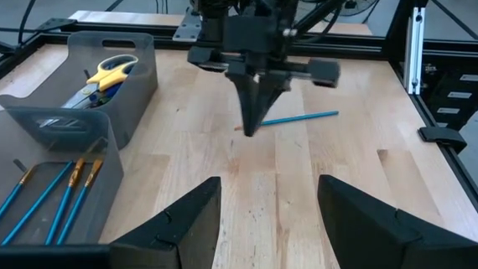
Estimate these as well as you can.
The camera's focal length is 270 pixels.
Please estimate how far the blue shaft near (57, 179) lies ahead of the gripper tips along its pointing axis. Give it in millimeters. Answer in a sentence.
Moving straight along its axis, the tool tip reaches the level of the blue shaft near (57, 179) after 192 mm.
Which side of the fingers is the blue shaft near (57, 179) on, and how far over (millimeters)? Answer in a sentence.
To line the gripper up with the blue shaft near (57, 179), it needs to move 236 mm left.
